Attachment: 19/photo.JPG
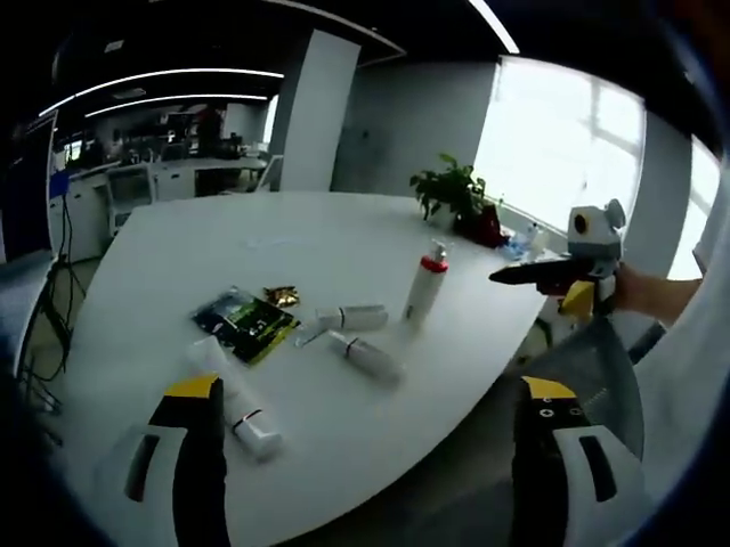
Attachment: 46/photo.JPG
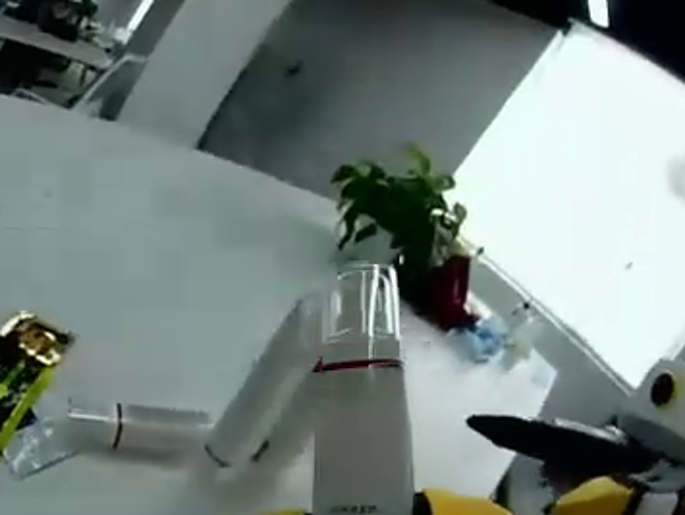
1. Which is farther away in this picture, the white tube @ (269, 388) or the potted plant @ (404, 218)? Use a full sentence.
For the white tube @ (269, 388) versus the potted plant @ (404, 218), the deeper object is the potted plant.
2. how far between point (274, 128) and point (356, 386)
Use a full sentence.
A string stretched from point (274, 128) to point (356, 386) would measure 11.3 feet.
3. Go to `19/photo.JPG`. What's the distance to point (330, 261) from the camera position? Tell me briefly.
The distance from the camera to point (330, 261) is 1.9 feet.
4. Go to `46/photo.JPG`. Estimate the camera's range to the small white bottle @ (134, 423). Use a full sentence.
From the lens, the small white bottle @ (134, 423) is about 0.8 feet away.
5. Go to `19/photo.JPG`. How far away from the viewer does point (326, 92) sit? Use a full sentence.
As far as I can tell, point (326, 92) is 7.7 feet from the camera.
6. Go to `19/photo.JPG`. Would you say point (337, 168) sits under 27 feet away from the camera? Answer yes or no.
Yes.
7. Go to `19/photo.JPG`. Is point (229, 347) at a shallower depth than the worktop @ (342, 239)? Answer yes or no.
Yes.
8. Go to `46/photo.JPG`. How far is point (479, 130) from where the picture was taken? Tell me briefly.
In camera coordinates, point (479, 130) has a depth of 8.2 feet.
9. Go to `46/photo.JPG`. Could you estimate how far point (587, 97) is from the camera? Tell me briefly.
The camera is separated from point (587, 97) by 7.0 feet.
